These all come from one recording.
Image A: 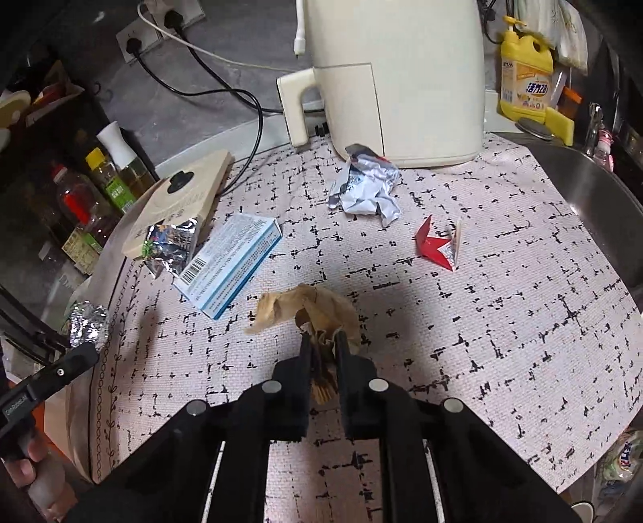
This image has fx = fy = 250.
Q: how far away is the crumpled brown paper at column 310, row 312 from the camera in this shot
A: 144 mm
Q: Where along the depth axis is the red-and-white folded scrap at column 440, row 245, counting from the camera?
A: 195 mm
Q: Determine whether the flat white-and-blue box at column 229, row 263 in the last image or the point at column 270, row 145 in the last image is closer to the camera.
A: the flat white-and-blue box at column 229, row 263 in the last image
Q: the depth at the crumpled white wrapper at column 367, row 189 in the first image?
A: 202 mm
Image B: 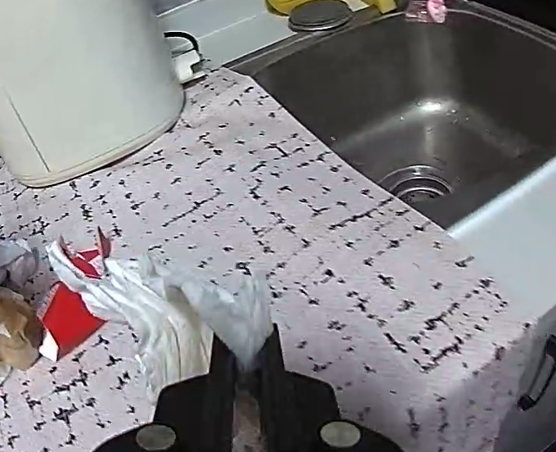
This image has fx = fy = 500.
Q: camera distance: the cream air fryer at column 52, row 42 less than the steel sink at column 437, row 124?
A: yes
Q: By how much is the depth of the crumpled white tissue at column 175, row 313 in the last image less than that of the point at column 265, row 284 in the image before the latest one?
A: 76 mm
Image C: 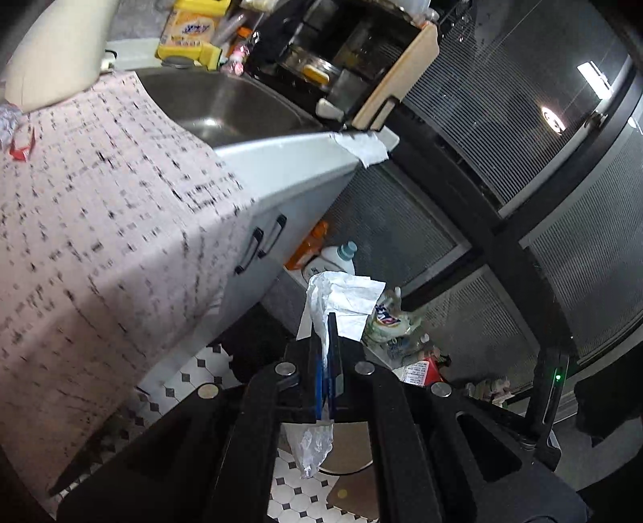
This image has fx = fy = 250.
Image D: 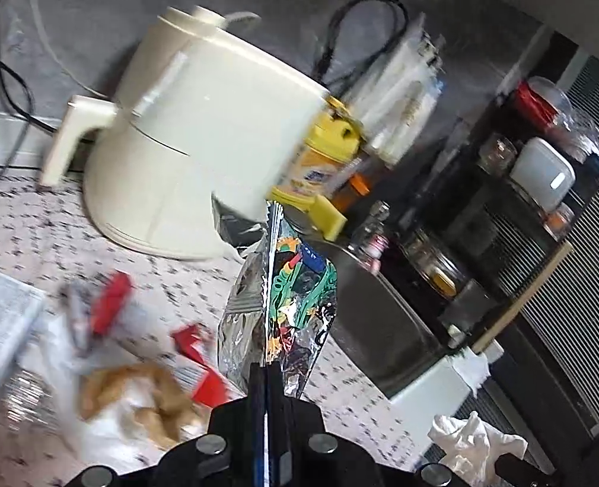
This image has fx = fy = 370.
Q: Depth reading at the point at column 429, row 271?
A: 746 mm
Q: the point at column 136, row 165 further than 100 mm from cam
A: yes
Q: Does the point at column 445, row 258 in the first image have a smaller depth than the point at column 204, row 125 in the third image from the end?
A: yes
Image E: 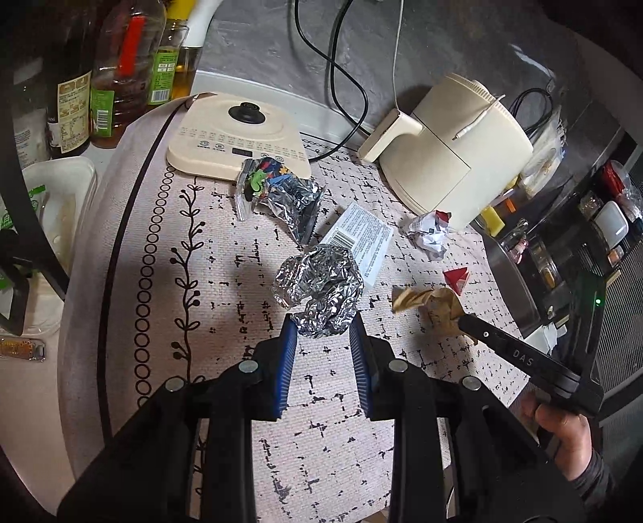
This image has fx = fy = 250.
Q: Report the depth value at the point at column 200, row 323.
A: 158 mm
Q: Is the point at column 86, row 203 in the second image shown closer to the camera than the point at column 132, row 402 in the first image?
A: no
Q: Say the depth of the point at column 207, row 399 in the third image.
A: 62 mm
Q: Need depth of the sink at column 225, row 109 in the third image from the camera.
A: 519 mm
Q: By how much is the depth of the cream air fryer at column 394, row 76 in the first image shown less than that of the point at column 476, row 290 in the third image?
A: 572 mm
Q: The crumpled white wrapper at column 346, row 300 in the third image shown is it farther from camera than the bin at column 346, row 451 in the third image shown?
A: no
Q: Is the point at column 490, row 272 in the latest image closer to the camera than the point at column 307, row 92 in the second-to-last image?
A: no
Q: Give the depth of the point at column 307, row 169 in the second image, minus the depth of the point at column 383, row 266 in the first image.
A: 213 mm
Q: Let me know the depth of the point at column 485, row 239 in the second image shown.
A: 317 mm
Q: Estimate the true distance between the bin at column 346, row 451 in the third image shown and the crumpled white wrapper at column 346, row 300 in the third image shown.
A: 477 mm
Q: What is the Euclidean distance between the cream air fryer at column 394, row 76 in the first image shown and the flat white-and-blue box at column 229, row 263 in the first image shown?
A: 235 mm
